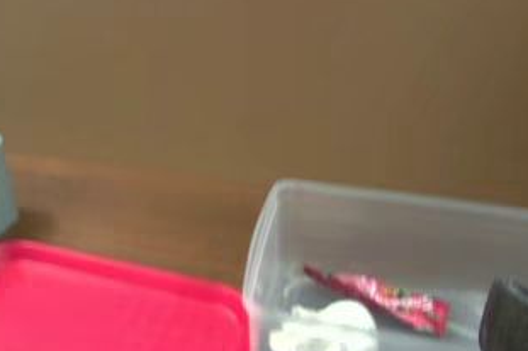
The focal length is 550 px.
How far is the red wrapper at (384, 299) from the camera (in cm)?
48.0
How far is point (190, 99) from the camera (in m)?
0.70
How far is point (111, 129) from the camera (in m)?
0.75
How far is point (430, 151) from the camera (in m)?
0.65
